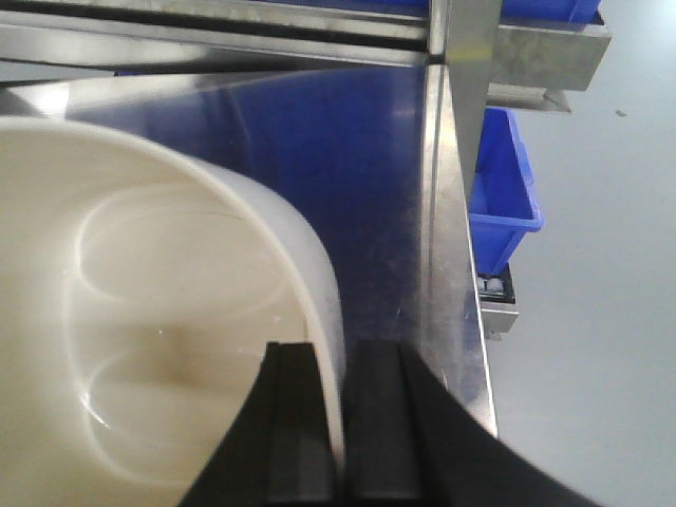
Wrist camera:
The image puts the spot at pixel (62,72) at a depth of 59.0 centimetres.
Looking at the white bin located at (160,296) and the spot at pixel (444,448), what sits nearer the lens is the spot at pixel (444,448).
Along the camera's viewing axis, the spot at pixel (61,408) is 16.6 centimetres out.
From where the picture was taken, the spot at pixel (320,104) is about 51.5 centimetres away.
